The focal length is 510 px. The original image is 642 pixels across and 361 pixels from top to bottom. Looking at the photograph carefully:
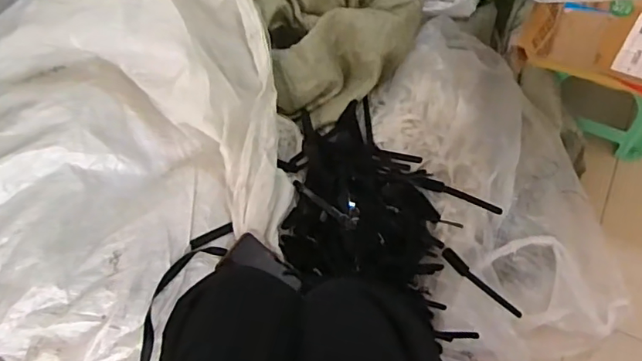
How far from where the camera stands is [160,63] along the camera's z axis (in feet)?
2.461

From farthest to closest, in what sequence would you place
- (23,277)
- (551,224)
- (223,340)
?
1. (551,224)
2. (23,277)
3. (223,340)

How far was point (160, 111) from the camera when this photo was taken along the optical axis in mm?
854

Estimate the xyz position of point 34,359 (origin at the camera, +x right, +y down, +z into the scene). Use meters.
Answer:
(-0.413, 0.260, 0.757)

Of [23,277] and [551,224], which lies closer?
[23,277]

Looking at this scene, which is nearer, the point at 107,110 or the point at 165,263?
the point at 165,263

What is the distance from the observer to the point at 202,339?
445mm

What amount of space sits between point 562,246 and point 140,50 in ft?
2.306

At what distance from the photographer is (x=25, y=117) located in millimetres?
818

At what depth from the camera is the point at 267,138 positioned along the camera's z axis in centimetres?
78.8

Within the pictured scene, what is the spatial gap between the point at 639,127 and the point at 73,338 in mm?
966

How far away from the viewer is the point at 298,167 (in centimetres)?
84.9

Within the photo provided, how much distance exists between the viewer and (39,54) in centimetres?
84.7

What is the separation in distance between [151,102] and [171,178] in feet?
0.432

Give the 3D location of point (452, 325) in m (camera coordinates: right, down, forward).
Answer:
(0.198, 0.218, 0.750)

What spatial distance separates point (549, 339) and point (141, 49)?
0.751 metres

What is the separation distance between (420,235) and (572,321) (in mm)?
264

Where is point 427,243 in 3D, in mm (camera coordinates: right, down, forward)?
(167, 99, 784)

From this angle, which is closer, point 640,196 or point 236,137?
point 236,137

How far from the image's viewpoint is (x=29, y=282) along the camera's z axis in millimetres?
714

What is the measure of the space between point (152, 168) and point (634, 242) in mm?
819

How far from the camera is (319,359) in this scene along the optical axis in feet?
1.417

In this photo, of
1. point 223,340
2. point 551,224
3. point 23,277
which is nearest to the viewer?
point 223,340
